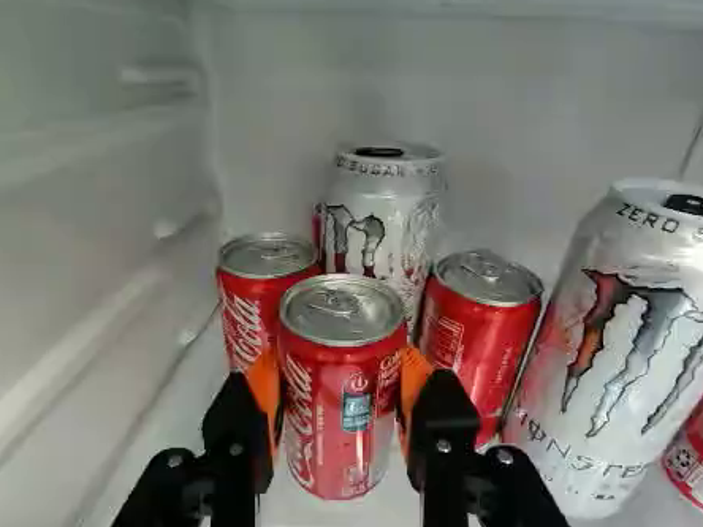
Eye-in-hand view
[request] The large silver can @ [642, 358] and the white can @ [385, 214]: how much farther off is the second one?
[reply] 54 mm
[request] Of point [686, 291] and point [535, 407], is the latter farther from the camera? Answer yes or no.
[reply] yes
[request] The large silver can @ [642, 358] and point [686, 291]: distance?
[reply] 28 mm
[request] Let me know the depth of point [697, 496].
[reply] 181 mm
